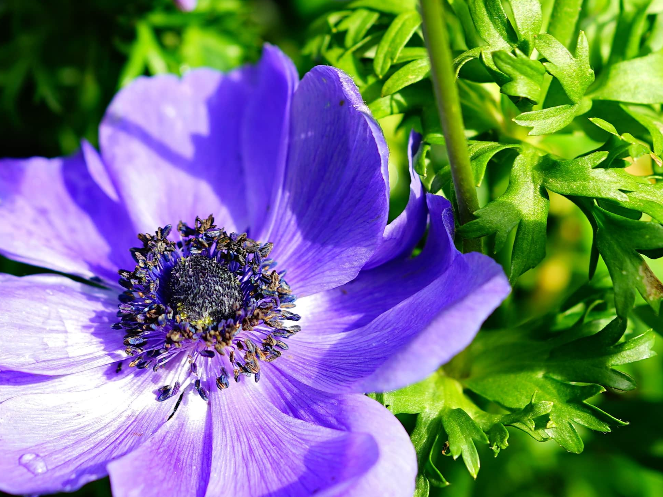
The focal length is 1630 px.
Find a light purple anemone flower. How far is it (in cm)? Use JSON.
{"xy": [203, 331], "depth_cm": 20.7}
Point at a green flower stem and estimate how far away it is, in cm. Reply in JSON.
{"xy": [446, 98], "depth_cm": 17.4}
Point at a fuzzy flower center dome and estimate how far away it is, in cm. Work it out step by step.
Pixel: (202, 309)
Endpoints: (119, 329), (287, 285)
Size in the image = sqrt((287 - 119)**2 + (329 - 285)**2) = 174 px
Actual size ~ 2.2 cm
Distance from the camera = focal length * actual size / size in the image = 1630 * 2.2 / 174 = 20.6 cm
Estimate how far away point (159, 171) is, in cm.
22.2
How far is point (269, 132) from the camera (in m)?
0.218
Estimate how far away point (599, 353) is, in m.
0.195
